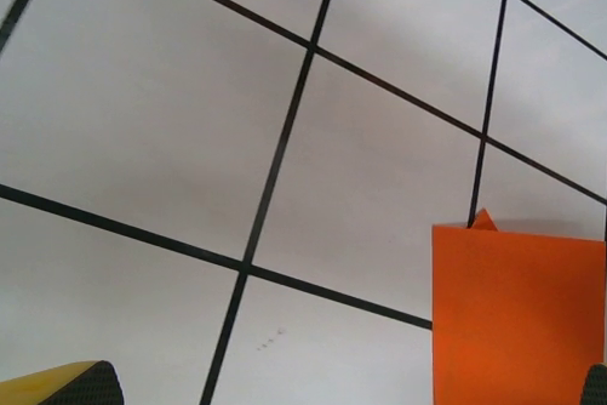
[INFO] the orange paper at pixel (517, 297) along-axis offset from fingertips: 123 mm
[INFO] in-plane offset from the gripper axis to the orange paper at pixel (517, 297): 83 mm right; 71 mm down
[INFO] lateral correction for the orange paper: right
